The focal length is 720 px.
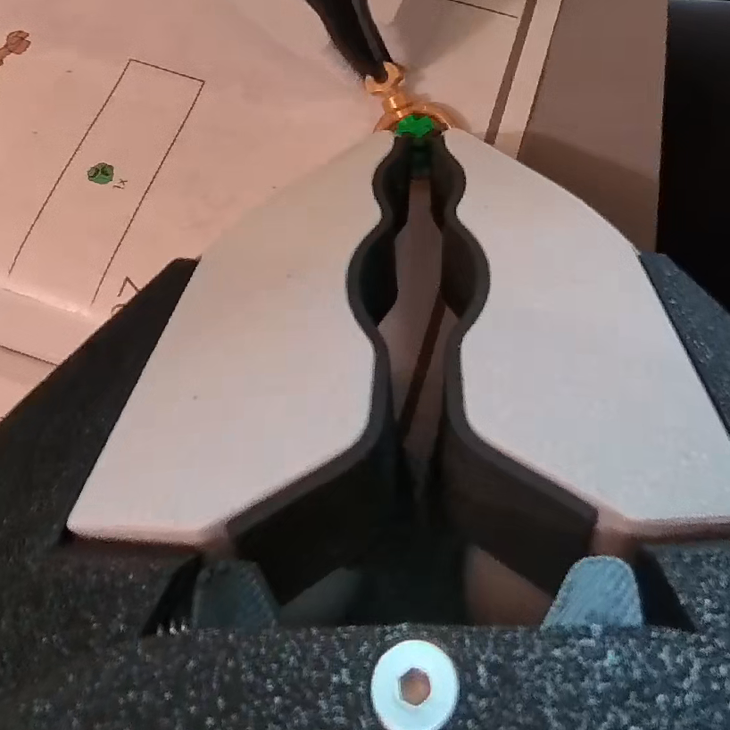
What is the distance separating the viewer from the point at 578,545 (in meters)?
0.070

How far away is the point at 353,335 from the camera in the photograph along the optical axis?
0.279ft

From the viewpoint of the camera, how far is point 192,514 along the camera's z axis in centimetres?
7.1

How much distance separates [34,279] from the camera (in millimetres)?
146
